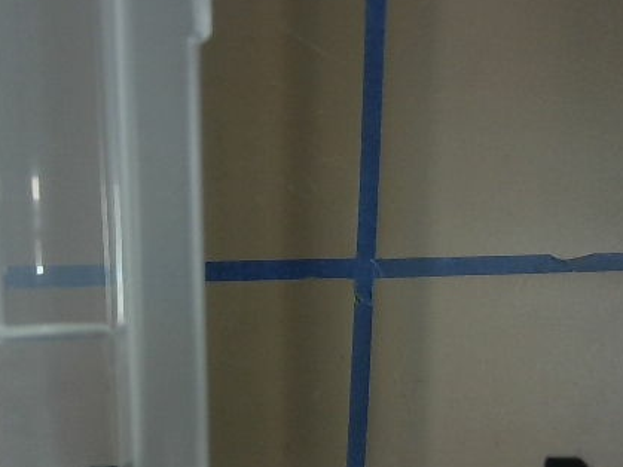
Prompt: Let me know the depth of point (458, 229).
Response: 34.7 cm

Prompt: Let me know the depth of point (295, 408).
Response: 34.2 cm

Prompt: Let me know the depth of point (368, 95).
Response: 32.4 cm

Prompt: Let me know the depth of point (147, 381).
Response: 32.0 cm

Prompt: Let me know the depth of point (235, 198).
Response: 31.7 cm

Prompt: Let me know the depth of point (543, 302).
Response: 36.6 cm

